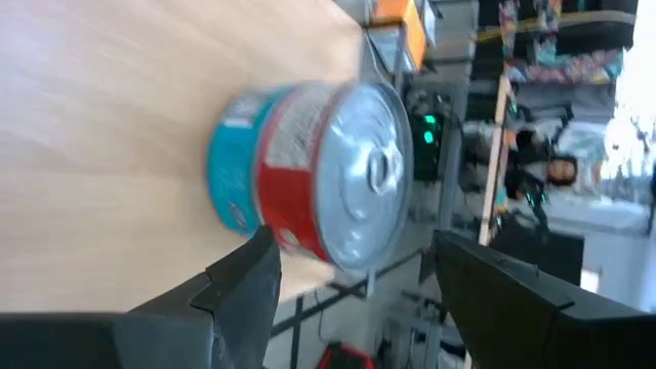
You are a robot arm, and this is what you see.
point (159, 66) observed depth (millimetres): 113
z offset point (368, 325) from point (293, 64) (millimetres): 2524
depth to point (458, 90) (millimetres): 2755
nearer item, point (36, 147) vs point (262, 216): point (36, 147)
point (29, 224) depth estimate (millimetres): 87
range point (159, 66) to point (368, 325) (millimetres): 2863
